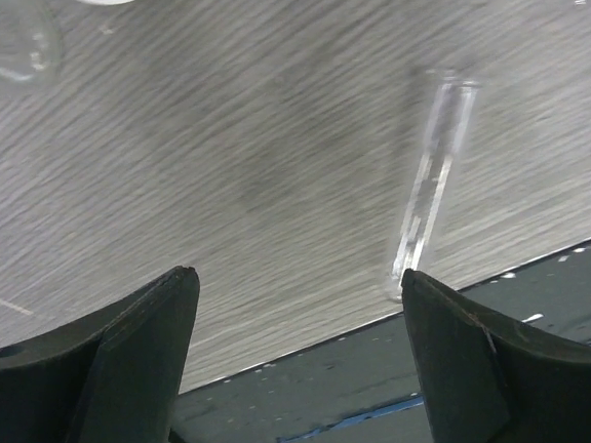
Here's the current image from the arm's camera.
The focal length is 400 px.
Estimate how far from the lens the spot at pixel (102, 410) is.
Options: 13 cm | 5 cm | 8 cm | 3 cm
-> 8 cm
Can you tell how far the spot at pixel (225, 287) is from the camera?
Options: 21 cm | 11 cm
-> 21 cm
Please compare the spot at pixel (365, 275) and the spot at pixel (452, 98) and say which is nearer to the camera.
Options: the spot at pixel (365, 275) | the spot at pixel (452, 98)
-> the spot at pixel (452, 98)
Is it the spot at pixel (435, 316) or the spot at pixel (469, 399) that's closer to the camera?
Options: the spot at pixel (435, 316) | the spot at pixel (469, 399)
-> the spot at pixel (469, 399)
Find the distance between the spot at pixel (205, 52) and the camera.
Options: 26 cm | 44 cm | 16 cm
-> 16 cm
